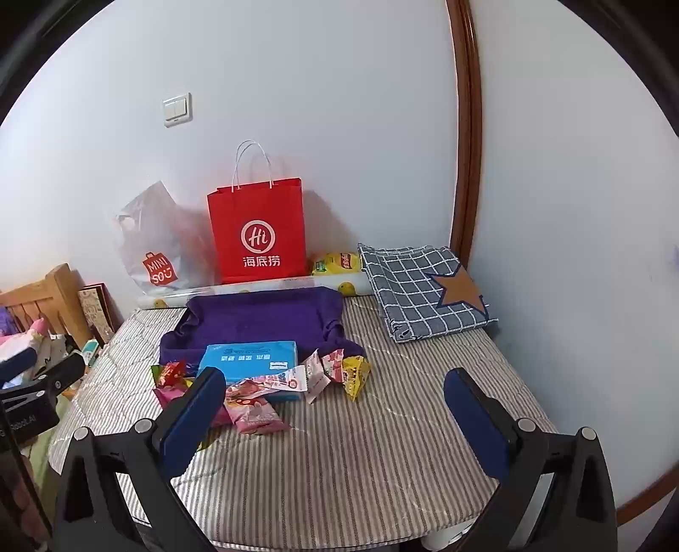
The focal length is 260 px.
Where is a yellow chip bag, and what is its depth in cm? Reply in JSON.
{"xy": [354, 367], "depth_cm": 37.4}
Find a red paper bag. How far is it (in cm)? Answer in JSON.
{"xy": [258, 221], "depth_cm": 57.2}
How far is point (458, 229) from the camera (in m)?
0.717
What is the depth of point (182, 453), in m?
0.064
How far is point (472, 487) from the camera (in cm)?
23.1
